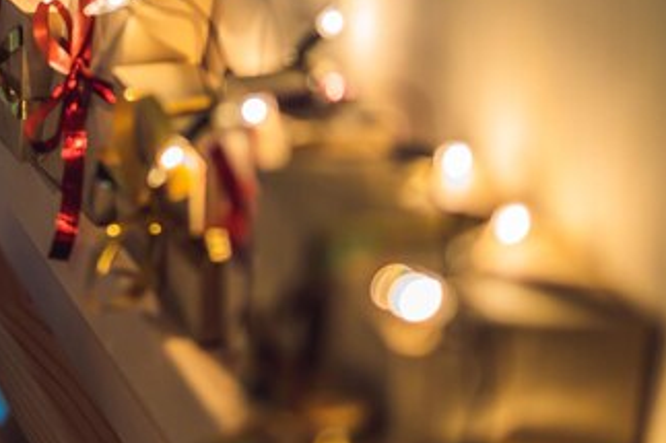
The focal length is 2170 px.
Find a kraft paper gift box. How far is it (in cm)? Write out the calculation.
Pixel: (526, 373)
Endpoints: (384, 390), (658, 357)
Size in pixels = √((658 − 384)² + (390 − 357)²) = 276 px
True size ≈ 9.3 cm
Distance from the camera = focal length × true size / size in pixels = 2170 × 9.3 / 276 = 73.1 cm
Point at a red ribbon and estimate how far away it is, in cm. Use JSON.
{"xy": [71, 104], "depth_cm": 98.6}
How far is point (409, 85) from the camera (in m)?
0.855
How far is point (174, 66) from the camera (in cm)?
96.9
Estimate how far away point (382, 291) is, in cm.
73.8
